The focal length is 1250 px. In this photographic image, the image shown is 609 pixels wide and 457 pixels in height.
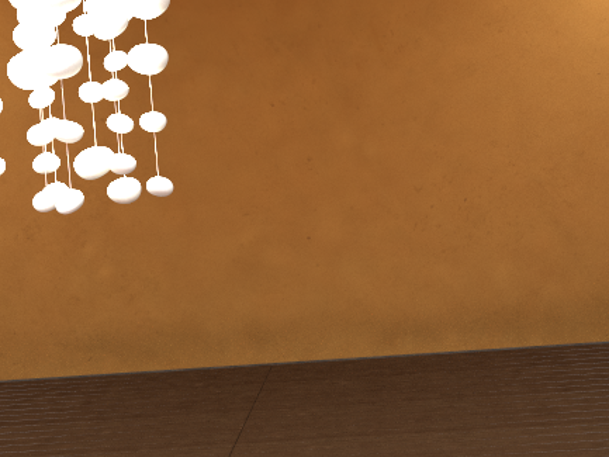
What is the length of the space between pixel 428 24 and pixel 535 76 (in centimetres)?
78

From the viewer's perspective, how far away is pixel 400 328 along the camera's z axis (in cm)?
842

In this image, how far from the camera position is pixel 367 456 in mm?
6134

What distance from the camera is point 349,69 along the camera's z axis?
8.26 metres

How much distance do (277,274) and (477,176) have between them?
4.88 ft

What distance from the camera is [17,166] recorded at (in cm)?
850

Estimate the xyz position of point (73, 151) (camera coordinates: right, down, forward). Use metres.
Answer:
(-1.57, -0.53, 8.46)

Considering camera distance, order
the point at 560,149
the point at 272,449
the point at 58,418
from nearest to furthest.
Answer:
the point at 272,449 < the point at 58,418 < the point at 560,149

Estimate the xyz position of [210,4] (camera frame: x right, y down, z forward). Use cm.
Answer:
(-63, -150, 828)

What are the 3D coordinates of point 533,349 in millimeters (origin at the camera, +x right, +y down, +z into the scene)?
(1487, 778, 8205)

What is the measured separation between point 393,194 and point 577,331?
1.51 meters

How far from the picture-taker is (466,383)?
7.44 m

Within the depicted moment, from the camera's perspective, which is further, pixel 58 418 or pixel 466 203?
pixel 466 203

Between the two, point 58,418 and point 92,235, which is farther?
point 92,235

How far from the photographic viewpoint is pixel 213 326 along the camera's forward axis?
28.0 feet

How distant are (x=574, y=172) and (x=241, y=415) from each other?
9.13 ft

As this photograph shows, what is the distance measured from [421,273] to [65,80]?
2730 millimetres

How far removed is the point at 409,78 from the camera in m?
8.23

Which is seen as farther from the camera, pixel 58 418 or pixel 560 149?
pixel 560 149

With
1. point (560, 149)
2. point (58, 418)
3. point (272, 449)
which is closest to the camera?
point (272, 449)

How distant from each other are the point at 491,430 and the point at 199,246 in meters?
2.80

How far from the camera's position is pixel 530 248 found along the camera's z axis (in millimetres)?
8295

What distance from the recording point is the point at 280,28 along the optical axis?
827 cm
